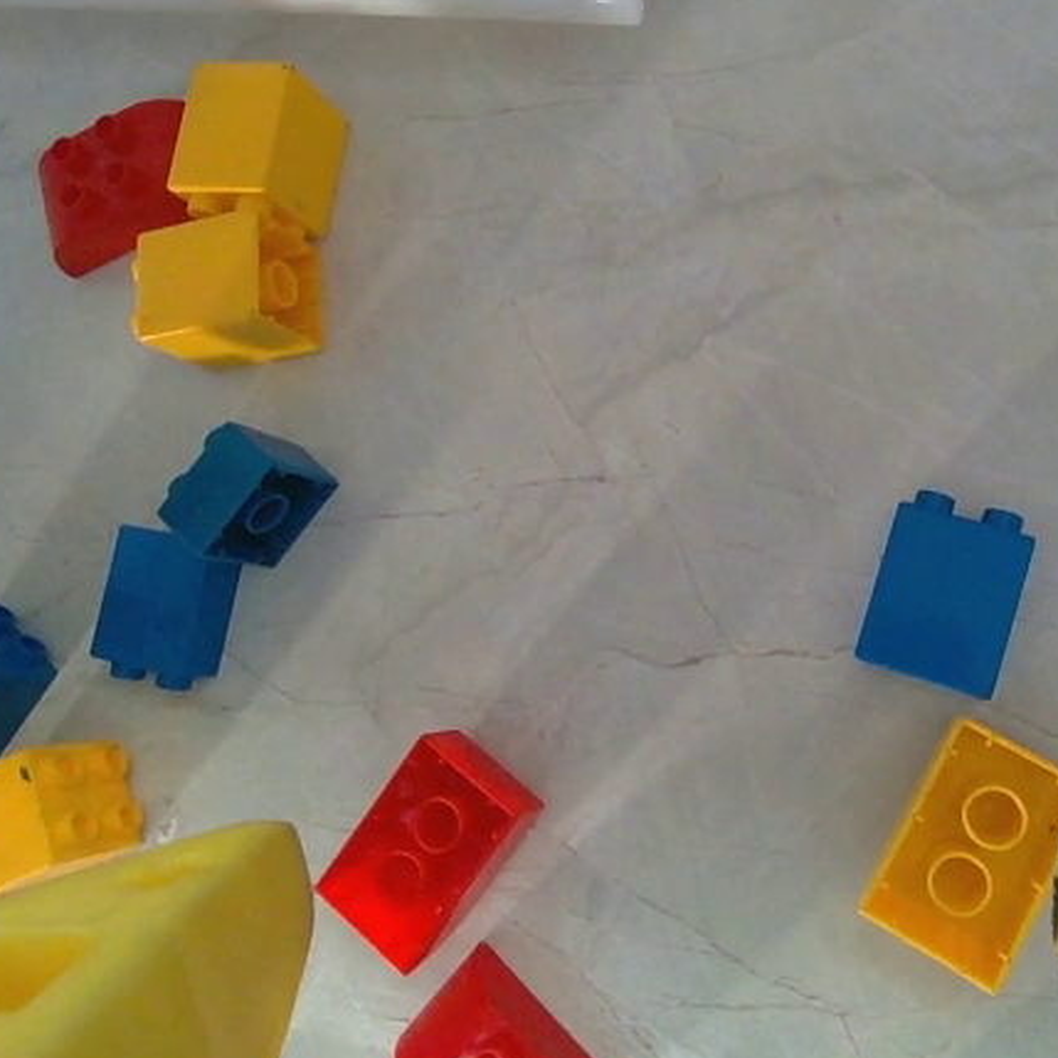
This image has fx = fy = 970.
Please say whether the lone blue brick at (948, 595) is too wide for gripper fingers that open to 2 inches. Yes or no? No.
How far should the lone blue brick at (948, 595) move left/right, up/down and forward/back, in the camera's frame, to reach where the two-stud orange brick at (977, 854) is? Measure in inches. Right by 0.1 inches, down by 2.1 inches, back by 0.6 inches.
